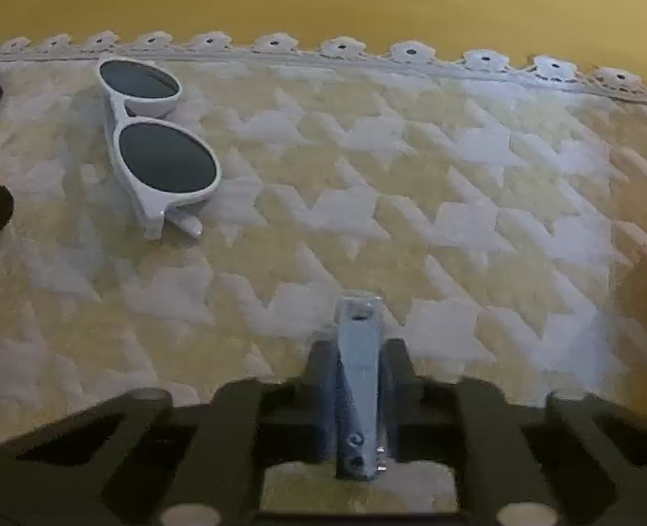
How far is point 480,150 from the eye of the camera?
219mm

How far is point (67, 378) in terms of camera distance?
0.173 metres

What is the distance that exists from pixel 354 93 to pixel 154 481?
0.658 ft

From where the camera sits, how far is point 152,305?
0.188 metres

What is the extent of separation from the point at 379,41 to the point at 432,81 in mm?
41

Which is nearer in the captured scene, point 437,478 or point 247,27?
point 437,478

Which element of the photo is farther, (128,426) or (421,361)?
(421,361)

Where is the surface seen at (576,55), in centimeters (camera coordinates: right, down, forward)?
(12.6, -10.3, 25.2)

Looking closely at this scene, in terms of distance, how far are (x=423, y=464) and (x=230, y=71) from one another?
0.643 feet

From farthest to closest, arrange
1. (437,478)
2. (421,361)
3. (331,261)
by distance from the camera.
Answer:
1. (331,261)
2. (421,361)
3. (437,478)

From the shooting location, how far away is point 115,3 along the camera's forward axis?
0.314 m

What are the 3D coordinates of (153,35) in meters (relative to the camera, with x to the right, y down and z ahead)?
(-0.095, -0.122, 0.285)

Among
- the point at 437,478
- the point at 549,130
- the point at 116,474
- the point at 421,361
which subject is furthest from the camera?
the point at 549,130

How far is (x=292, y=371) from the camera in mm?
171

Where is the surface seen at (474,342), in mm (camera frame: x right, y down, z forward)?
(46, 25, 172)

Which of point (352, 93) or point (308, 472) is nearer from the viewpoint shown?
point (308, 472)

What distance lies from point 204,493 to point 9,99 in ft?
0.915

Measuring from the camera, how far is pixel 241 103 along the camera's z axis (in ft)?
0.802

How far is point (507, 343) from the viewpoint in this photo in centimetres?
17.1

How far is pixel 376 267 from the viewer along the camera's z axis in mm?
190

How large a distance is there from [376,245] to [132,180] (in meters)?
0.087

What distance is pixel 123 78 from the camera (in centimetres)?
23.6

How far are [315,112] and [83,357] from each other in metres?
0.137
